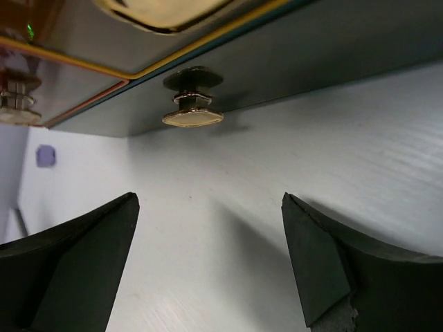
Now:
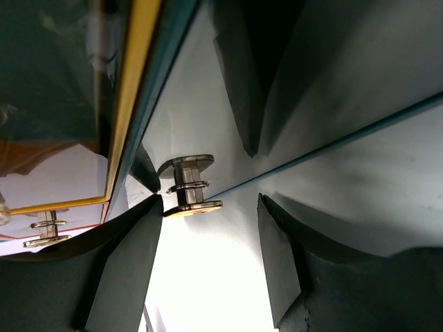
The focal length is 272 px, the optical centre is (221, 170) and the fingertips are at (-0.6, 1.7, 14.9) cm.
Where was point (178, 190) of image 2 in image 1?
[183, 98]
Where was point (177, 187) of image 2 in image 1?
[184, 95]
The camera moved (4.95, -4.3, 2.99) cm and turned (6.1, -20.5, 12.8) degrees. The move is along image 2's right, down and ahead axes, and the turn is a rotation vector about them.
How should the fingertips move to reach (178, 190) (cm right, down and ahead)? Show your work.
In image 1: (183, 98)
Lens distortion: small
With the camera's turn undone = (183, 98) rotated by (-6.1, 20.5, -12.8) degrees = (269, 127)
Shift in x = 269 − 178 = 91 px
Pixels from centre = 269 − 221 = 48 px
Depth = (focal length × move right − pixels from centre × move ahead) / shift = (272 × 4.95 − 48 × 2.99) / 91 = (1346.4 − 143.52) / 91 = 1202.88 / 91 = 13.2 cm
Right of the camera = (x − centre x) × depth / focal length = (178 − 221) × 13.2 / 272 = -2.1 cm
Down from the camera = (y − centre y) × depth / focal length = (190 − 170) × 13.2 / 272 = 1.0 cm
Offset = (right, down, depth) − fingertips = (-2.1, 1.0, 13.2) − (-0.6, 1.7, 14.9) = (-1.5, -0.7, -1.7) cm
Between the fingers? maybe
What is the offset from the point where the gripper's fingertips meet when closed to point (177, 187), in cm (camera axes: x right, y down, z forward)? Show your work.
In image 1: (184, 95)
Lens distortion: small
With the camera's turn undone = (184, 95) rotated by (-6.1, 20.5, -12.8) degrees = (269, 124)
Shift in x = 269 − 177 = 92 px
Pixels from centre = 269 − 221 = 48 px
Depth = (focal length × move right − pixels from centre × move ahead) / shift = (272 × 4.95 − 48 × 2.99) / 92 = (1346.4 − 143.52) / 92 = 1202.88 / 92 = 13.1 cm
Right of the camera = (x − centre x) × depth / focal length = (177 − 221) × 13.1 / 272 = -2.1 cm
Down from the camera = (y − centre y) × depth / focal length = (187 − 170) × 13.1 / 272 = 0.8 cm
Offset = (right, down, depth) − fingertips = (-2.1, 0.8, 13.1) − (-0.6, 1.7, 14.9) = (-1.5, -0.9, -1.8) cm
Between the fingers? no
